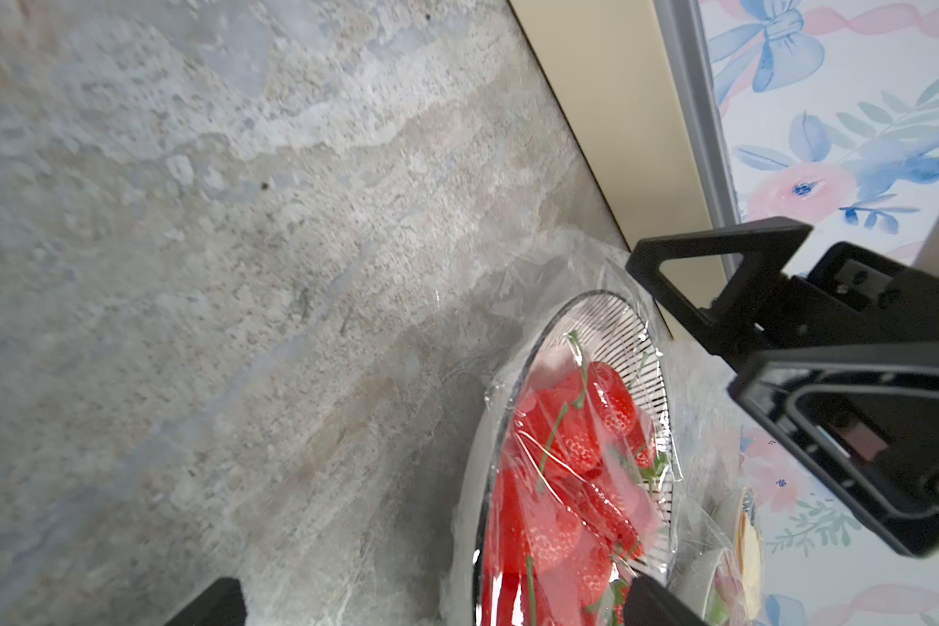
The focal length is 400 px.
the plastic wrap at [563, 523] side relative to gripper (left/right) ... Right
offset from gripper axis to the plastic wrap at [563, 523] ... Right 2.0 in, then down 1.5 in
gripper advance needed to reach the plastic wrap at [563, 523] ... 2.2 in
